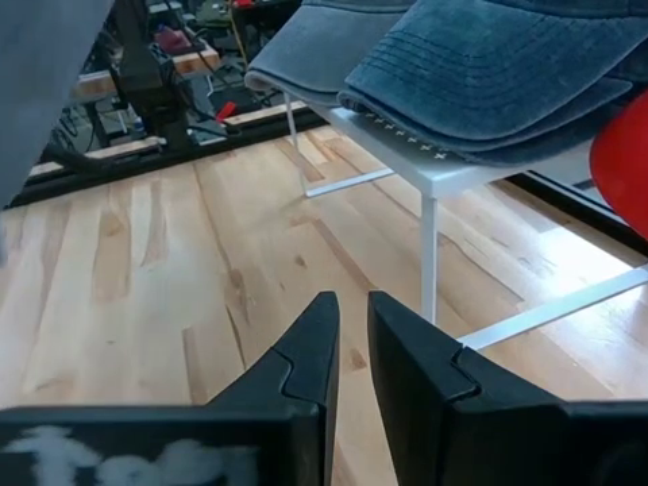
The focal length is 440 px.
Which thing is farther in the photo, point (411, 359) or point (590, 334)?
point (590, 334)

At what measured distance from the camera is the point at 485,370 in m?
0.067

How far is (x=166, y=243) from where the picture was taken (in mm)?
523

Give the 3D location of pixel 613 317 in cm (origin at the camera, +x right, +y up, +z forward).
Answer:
(22.6, -5.8, 34.2)

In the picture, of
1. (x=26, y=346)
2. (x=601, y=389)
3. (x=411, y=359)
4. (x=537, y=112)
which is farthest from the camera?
(x=26, y=346)

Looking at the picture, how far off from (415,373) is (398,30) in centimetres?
23.3

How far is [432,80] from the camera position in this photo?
22.8 centimetres

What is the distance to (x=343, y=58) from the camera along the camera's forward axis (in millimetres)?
320

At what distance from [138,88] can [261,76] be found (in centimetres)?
38.4

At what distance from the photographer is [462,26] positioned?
23.0 centimetres

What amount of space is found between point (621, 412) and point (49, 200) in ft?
2.589

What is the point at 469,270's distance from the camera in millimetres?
411

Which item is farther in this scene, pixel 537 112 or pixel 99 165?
pixel 99 165

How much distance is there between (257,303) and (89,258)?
0.244 meters

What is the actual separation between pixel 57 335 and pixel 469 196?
464 mm

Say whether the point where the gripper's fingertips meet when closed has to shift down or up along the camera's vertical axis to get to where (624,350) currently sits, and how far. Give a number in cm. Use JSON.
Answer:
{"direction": "down", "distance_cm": 5.9}

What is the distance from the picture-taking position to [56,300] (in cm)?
45.6

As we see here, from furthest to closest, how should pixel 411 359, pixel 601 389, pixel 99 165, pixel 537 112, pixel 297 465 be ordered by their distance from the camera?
pixel 99 165, pixel 601 389, pixel 537 112, pixel 411 359, pixel 297 465

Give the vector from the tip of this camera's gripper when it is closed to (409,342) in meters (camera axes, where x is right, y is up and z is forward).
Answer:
(0.006, 0.001, -0.032)

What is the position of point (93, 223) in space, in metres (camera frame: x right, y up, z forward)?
(-0.315, 0.027, 0.593)

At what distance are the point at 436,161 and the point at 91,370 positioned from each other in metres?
0.325

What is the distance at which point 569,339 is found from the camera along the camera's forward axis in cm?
33.0

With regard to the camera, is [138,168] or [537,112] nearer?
[537,112]

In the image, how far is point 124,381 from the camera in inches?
13.84

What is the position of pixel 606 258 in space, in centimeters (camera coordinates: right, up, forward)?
(25.8, -1.4, 40.1)

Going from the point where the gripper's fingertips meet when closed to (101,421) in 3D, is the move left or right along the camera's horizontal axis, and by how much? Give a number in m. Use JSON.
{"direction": "left", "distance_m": 0.026}

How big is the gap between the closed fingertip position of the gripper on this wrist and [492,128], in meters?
0.158
